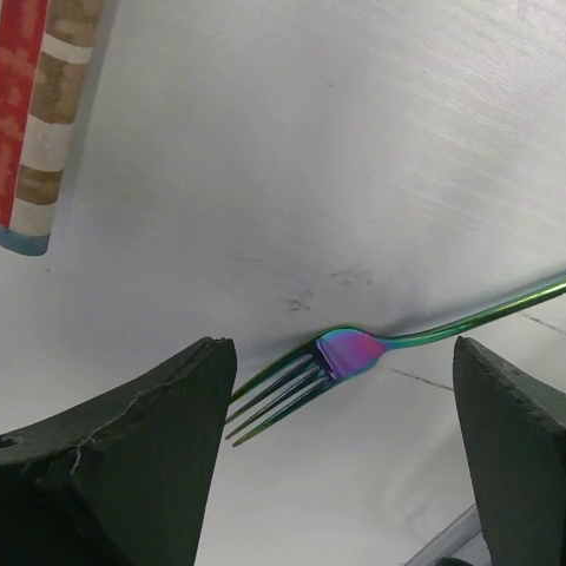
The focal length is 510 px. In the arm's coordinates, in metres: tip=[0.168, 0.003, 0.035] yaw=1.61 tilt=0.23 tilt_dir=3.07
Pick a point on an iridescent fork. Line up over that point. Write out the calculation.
Iridescent fork: pixel (346, 354)
Spot straight below the gripper: (338, 304)
Offset right in the picture ≈ 0.002 m
Offset up in the picture ≈ -0.018 m
Picture right, in the arm's axes = (cos(yaw), sin(yaw)) = (cos(1.61), sin(1.61)) = (-0.039, 0.999)
Picture up, in the arm's axes = (-sin(yaw), cos(yaw)) = (-0.999, -0.039)
Move = offset right × picture right + offset up × picture up = 0.002 × (-0.039, 0.999) + (-0.018) × (-0.999, -0.039) = (0.018, 0.003) m
Target = tip + move = (0.168, 0.003) + (0.018, 0.003) = (0.186, 0.006) m
Distance to move = √(0.018² + 0.003²) = 0.018 m
Lined up before the move (within 0.02 m)? 0.018 < 0.02, so yes
